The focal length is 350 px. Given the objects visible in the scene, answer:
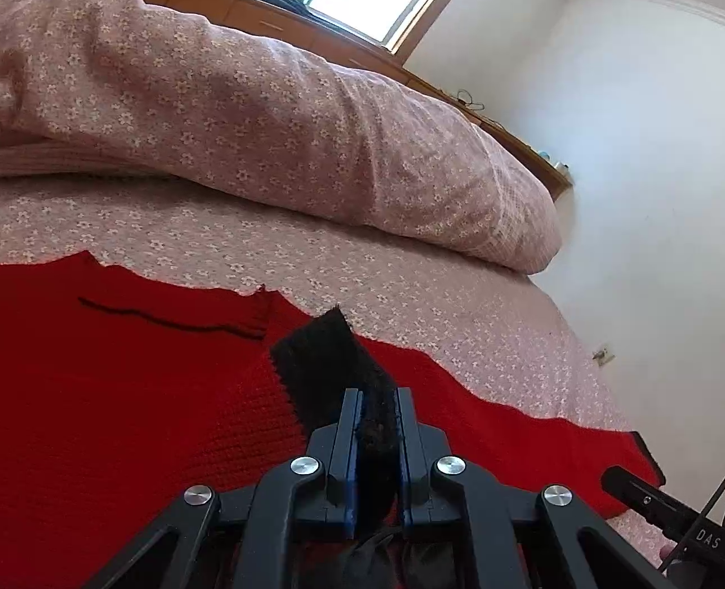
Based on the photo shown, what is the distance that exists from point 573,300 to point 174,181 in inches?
68.51

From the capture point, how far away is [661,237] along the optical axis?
112.5 cm

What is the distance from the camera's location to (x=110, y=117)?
0.20 m

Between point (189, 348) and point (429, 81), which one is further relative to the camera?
point (429, 81)

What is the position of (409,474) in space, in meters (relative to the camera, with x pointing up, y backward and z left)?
(-0.042, -0.073, -0.011)

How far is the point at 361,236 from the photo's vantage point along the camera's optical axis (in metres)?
0.43

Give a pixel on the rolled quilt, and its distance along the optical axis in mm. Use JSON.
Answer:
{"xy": [266, 101], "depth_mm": 267}

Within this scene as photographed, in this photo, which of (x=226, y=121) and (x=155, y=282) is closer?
(x=155, y=282)

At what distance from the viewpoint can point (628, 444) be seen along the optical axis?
14.54 inches

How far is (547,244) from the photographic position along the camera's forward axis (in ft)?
2.11

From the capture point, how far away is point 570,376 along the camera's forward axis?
43.9cm

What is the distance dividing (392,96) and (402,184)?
142mm

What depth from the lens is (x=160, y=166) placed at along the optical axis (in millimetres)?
253

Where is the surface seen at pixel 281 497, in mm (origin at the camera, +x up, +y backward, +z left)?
(-43, -64, 18)

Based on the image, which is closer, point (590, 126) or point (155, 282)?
point (155, 282)

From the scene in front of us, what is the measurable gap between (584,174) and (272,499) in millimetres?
2044

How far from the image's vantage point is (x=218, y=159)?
279 mm

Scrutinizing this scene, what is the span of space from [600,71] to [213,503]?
2483 mm
